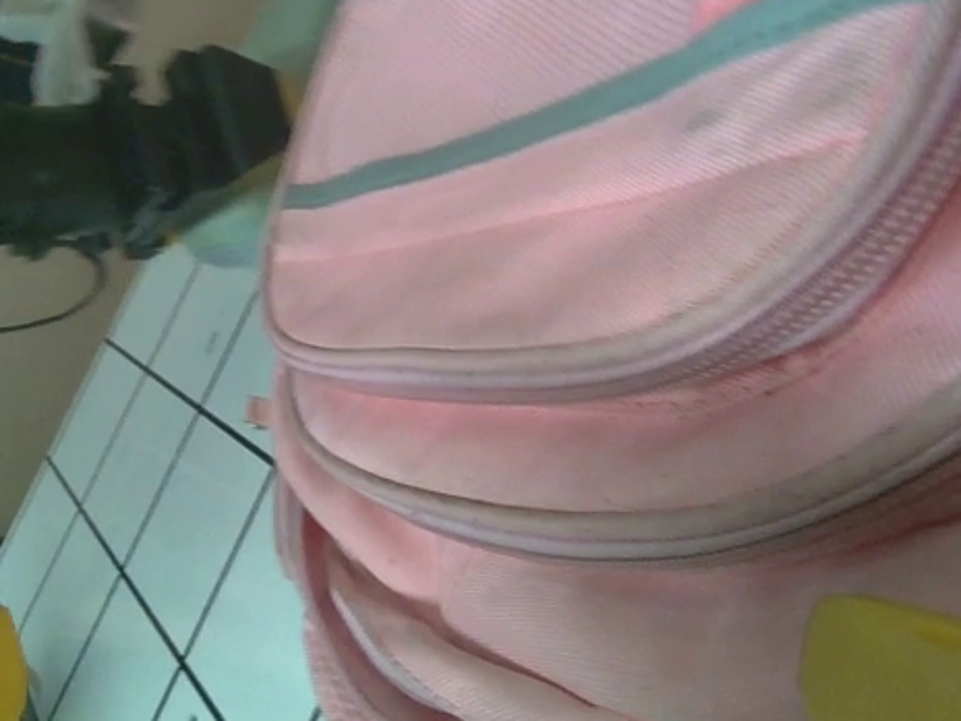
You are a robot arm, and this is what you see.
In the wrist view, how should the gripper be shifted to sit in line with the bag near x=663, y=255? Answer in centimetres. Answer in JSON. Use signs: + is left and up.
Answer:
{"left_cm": -3.8, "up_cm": 3.0}
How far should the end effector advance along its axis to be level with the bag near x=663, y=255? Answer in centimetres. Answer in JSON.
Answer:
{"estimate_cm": 4.5}
